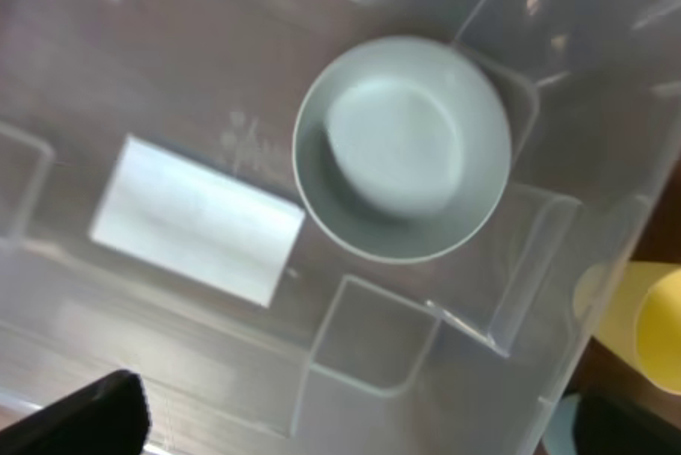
Query: Can you tell me the distance from the gripper's fingers to the yellow cup located at (675, 327)?
1) 301 mm
2) 186 mm
Result: 1
Query: How far is the white bowl located at (403, 153) beyond where the jaws currently end, along the gripper axis?
1) 510 mm
2) 251 mm
3) 61 mm
4) 123 mm
Result: 2
Query: gripper has to go left to reach the white bowl located at (403, 153)?
1) Yes
2) No
Result: 2
